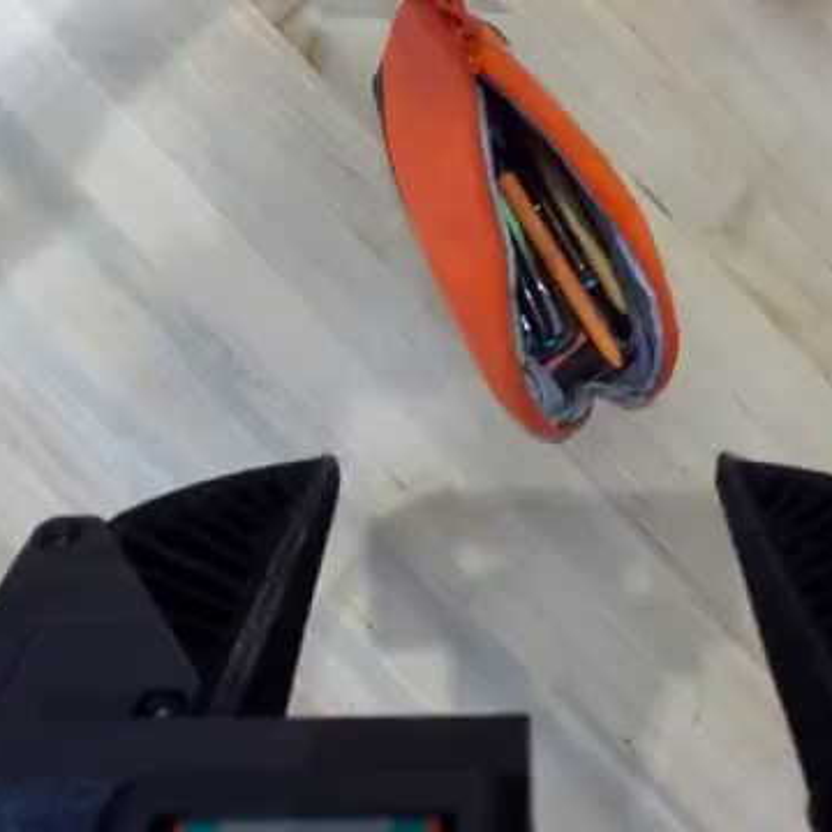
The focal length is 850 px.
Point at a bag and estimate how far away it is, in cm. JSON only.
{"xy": [518, 204], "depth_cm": 42.5}
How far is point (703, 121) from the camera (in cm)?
47.7
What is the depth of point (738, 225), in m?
0.475
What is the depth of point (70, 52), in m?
0.457
